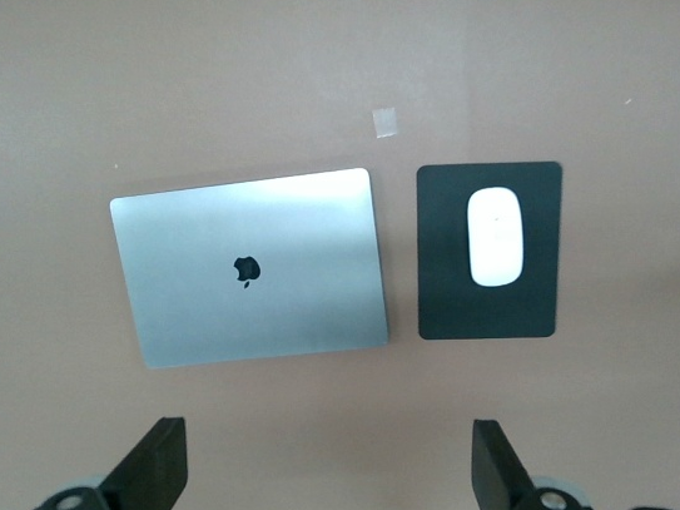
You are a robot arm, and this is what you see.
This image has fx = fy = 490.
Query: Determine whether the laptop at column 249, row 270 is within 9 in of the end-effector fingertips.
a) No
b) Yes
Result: a) No
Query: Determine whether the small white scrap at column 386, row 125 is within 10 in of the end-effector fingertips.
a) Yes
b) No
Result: b) No
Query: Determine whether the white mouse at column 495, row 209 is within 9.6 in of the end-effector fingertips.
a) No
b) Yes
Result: a) No
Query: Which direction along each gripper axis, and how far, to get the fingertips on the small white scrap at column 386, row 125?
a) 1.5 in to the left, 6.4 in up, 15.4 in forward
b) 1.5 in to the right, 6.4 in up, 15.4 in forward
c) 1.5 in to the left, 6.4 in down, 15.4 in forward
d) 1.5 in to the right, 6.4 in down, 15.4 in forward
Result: b) 1.5 in to the right, 6.4 in up, 15.4 in forward
